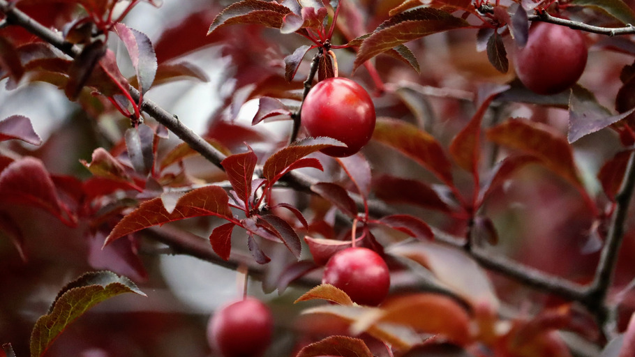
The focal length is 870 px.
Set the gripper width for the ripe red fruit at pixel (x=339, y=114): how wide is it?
1.0 in.

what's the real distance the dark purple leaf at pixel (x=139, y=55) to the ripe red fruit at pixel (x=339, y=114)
3.0 in.

